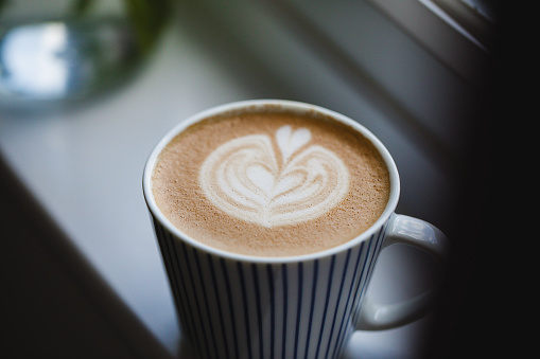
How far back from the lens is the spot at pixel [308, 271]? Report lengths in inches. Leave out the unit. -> 9.7
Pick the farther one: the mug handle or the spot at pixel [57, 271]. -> spot at pixel [57, 271]
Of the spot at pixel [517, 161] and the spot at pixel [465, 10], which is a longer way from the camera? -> spot at pixel [465, 10]
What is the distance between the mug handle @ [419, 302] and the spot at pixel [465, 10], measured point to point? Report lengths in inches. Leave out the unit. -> 4.3
